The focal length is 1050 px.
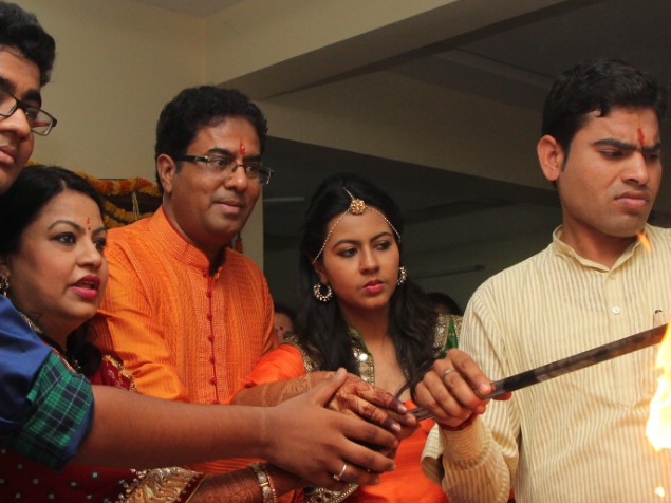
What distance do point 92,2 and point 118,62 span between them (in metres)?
0.35

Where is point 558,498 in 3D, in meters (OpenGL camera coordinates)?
(0.43, -0.48, -2.00)

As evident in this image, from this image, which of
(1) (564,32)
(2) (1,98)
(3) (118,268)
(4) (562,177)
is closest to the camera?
(2) (1,98)

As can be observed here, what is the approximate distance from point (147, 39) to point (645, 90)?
14.2 ft

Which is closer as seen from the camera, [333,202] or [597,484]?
[597,484]

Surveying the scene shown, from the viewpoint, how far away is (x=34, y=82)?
191 cm

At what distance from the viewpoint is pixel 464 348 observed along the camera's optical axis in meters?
2.26

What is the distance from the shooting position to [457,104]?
21.9 ft

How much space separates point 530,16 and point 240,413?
12.7ft

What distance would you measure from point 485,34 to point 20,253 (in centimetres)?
382

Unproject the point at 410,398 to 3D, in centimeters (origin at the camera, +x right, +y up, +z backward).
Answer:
(21, -41, -287)

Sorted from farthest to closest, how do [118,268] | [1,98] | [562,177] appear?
[118,268], [562,177], [1,98]

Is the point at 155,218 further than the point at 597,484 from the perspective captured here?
Yes

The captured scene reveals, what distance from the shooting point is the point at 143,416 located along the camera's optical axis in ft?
5.50

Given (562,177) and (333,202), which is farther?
(333,202)

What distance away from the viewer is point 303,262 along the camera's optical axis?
10.4 ft

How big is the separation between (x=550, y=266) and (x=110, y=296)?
1.17 meters

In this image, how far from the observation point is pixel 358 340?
9.76 feet

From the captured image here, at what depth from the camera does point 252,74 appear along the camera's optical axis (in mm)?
6099

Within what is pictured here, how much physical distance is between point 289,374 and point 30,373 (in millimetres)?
1231

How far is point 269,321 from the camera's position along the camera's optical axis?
326cm

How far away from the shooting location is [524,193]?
642 cm

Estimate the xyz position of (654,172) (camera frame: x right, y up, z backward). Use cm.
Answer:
(65, 16, -214)
